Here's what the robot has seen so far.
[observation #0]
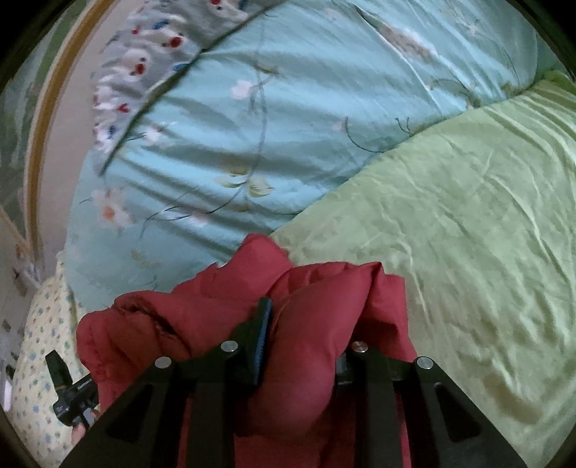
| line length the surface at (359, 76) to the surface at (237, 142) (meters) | 0.188 |
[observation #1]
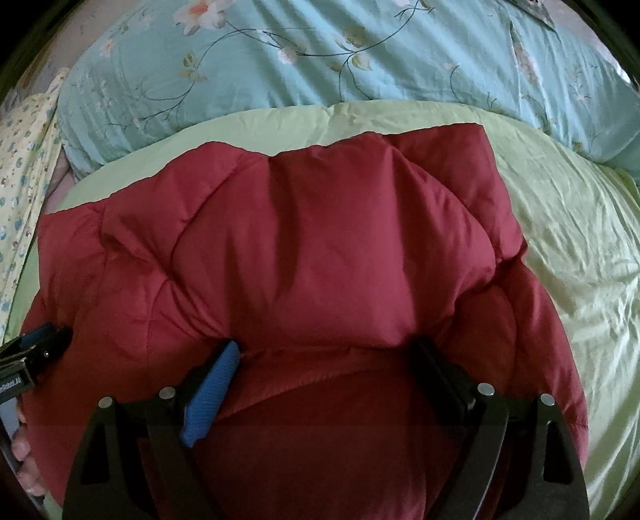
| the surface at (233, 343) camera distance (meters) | 0.104 |
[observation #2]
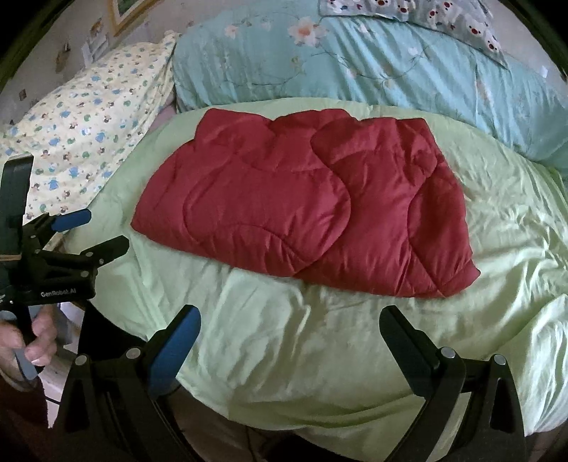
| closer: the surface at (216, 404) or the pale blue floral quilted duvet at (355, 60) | surface at (216, 404) |
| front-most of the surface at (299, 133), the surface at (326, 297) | surface at (326, 297) |
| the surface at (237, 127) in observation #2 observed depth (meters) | 0.343 |
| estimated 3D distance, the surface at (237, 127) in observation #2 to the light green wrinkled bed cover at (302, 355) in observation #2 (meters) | 0.364 |
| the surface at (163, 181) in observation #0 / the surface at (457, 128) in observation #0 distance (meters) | 0.435 |
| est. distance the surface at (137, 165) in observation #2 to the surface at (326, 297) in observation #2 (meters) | 0.690 |
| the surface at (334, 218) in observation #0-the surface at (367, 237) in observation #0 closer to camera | surface at (367, 237) in observation #0 |
